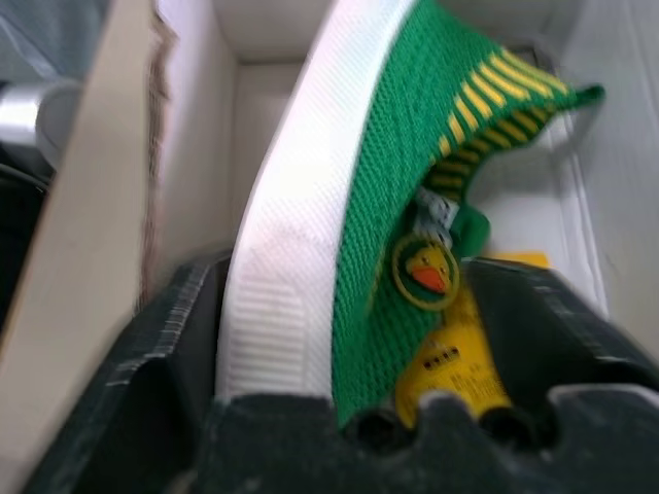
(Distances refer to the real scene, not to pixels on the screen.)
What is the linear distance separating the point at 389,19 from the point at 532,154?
3.30 inches

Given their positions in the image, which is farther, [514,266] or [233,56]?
[233,56]

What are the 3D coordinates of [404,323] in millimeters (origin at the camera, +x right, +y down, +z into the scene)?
(22, 21, 112)

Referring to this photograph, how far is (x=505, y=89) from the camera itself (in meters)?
0.114

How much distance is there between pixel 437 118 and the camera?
4.08 inches

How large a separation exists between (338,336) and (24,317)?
0.127 meters

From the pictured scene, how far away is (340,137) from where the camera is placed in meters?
0.089

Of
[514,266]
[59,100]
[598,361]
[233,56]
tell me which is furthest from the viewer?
[59,100]

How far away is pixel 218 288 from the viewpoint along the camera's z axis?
0.082 meters

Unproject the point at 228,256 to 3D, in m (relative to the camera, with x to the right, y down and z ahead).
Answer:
(-0.020, 0.002, 0.086)

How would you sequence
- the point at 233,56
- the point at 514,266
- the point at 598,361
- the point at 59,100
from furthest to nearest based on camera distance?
the point at 59,100 → the point at 233,56 → the point at 514,266 → the point at 598,361

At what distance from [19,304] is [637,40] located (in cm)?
22.1

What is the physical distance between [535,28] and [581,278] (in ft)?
0.338

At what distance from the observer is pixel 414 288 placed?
0.377ft

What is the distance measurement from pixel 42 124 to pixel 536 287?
1.097 ft

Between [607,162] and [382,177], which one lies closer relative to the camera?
[382,177]

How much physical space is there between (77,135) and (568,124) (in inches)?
7.51

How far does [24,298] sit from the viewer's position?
143 mm

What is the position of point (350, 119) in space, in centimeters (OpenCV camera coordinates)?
(0.6, -2.8, 9.1)

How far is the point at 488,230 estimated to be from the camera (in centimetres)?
13.7

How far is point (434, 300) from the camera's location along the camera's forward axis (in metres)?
0.115

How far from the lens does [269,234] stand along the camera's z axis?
7.9cm

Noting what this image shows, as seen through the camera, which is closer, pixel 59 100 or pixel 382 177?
pixel 382 177
